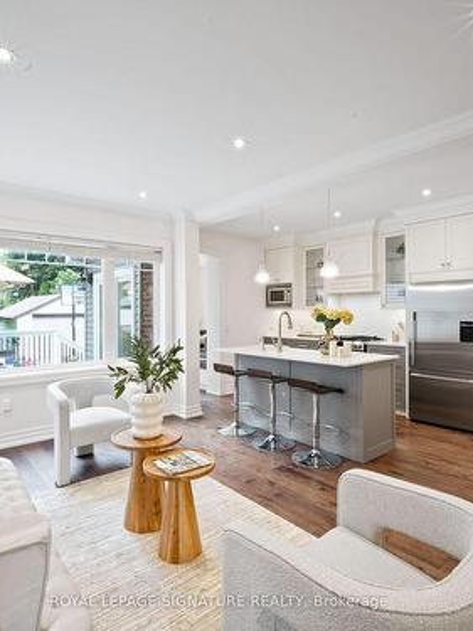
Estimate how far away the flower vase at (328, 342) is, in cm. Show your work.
Edges: (331, 329), (325, 355)
Real size: about 27.5 cm
Size in the image = sqrt((331 - 325)^2 + (355 - 329)^2) = 27 px
Focal length: about 380 px
Depth = focal length * real size / size in the image = 380 * 27.5 / 27 = 387.0 cm
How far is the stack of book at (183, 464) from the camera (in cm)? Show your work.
Edges: (156, 468), (207, 456)
Real size: about 30.1 cm
Size in the image = sqrt((207 - 156)^2 + (468 - 456)^2) = 52 px
Depth = focal length * real size / size in the image = 380 * 30.1 / 52 = 220.0 cm
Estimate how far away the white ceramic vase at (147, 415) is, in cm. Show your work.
Edges: (146, 392), (146, 440)
Real size: about 31.1 cm
Size in the image = 440 - 392 = 48 px
Depth = focal length * real size / size in the image = 380 * 31.1 / 48 = 246.2 cm
